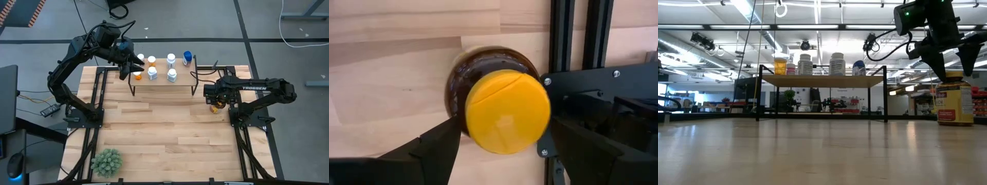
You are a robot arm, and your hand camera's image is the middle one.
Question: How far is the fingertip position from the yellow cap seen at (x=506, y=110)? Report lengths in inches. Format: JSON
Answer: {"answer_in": 0.9}

